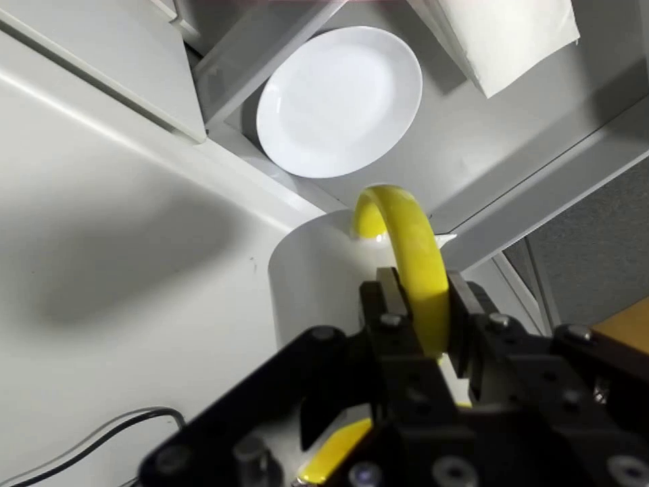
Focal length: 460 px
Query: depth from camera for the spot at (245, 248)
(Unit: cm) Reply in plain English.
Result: The distance from the camera to the spot at (245, 248) is 34.6cm.
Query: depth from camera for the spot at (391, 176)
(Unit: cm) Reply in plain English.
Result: The distance from the camera to the spot at (391, 176) is 64.2cm.
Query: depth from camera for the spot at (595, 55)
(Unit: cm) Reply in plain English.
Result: The distance from the camera to the spot at (595, 55) is 58.5cm.
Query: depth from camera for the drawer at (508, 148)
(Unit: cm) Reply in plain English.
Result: The distance from the camera to the drawer at (508, 148) is 67.5cm.
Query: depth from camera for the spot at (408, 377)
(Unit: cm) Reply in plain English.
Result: The distance from the camera to the spot at (408, 377) is 9.6cm.
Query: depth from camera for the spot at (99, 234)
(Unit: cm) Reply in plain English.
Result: The distance from the camera to the spot at (99, 234) is 29.0cm.
